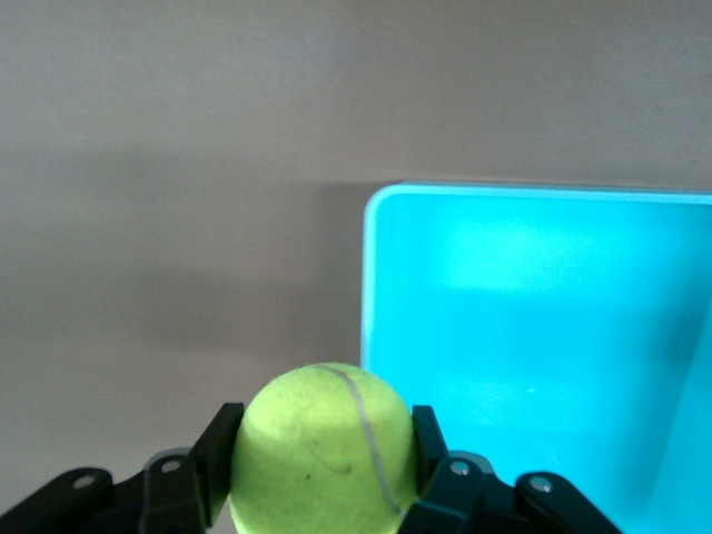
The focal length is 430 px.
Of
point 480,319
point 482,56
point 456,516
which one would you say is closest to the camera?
point 456,516

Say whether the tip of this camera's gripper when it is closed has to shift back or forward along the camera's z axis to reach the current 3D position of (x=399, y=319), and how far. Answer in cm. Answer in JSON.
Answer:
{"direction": "forward", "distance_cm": 14.8}

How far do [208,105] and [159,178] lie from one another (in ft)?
0.203

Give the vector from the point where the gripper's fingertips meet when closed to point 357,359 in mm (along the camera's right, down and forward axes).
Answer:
(10, 9, 163)

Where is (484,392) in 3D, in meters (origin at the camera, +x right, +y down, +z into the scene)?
(0.096, 0.094, 0.327)

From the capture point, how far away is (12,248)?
32.2 cm

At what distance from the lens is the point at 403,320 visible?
31.3 cm

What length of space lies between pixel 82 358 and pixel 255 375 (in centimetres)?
14.4

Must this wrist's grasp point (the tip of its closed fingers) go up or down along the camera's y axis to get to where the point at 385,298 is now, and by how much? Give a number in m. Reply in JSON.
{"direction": "up", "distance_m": 0.038}

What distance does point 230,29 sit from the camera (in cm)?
26.1

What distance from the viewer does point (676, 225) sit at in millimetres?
275

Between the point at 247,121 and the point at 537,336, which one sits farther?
the point at 537,336

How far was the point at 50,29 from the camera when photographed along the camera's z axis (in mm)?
270

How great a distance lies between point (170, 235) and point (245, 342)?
0.096 m

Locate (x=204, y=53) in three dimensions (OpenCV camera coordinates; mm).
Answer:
(-97, -134, 267)

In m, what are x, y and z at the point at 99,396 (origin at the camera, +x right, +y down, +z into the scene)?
(-0.218, 0.107, 0.358)

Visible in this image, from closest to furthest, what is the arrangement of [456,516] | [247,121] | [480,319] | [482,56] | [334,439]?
[456,516], [334,439], [482,56], [247,121], [480,319]

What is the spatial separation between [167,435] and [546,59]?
39.9cm

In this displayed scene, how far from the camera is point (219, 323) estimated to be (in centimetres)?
32.7

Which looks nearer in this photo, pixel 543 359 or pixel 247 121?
pixel 247 121

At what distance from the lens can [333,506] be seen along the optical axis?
12.3cm

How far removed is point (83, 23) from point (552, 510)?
13.60 inches

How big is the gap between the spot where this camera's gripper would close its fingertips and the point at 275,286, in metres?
0.164

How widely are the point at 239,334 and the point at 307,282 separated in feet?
0.229

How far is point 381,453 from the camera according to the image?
129 millimetres

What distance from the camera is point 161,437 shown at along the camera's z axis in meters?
0.366

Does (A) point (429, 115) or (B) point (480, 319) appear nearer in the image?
(A) point (429, 115)
